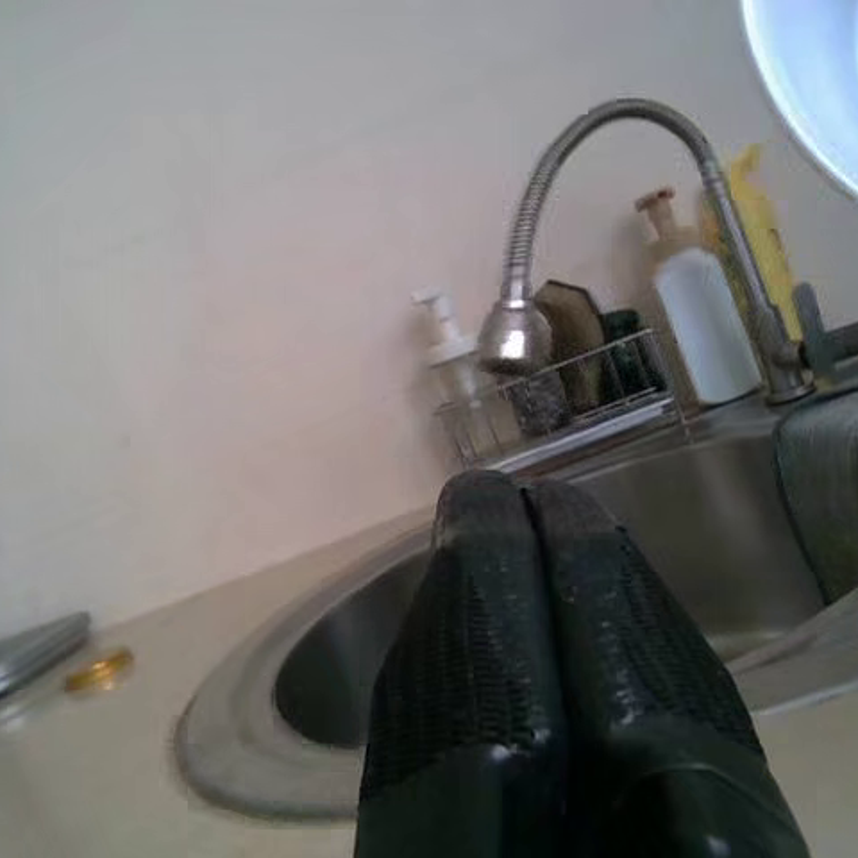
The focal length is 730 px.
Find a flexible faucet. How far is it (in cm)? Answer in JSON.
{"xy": [515, 344], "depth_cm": 41.2}
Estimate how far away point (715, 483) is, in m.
0.531
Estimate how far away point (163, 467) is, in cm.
69.5
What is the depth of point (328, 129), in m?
0.656
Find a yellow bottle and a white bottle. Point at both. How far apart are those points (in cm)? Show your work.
Yellow bottle: pixel (778, 267), depth: about 59.7 cm
White bottle: pixel (690, 281), depth: about 58.7 cm
Gap in the image plane: about 7.7 cm
Depth gap = 59.7 - 58.7 = 1.0 cm
Total distance = sqrt(gap in the image plane^2 + depth gap^2) = sqrt(7.7^2 + 1.0^2) = 7.8 cm
